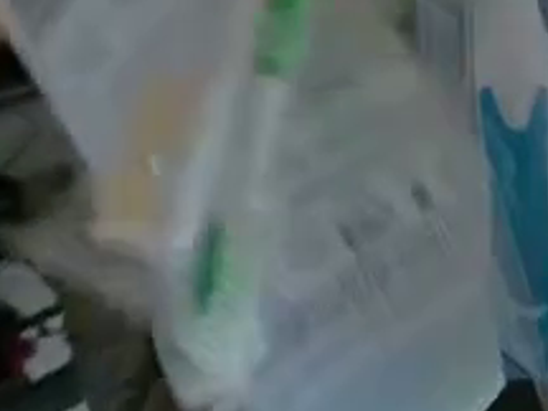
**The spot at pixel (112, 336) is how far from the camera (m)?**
2.262 metres.

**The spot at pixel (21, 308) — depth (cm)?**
251.9 centimetres.

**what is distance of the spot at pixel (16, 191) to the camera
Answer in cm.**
241.0 centimetres.

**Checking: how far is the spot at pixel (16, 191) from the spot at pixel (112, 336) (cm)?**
48.1 centimetres.

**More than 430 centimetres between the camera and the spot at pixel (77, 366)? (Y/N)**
N.

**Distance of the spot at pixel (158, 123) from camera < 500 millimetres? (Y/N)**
Y.

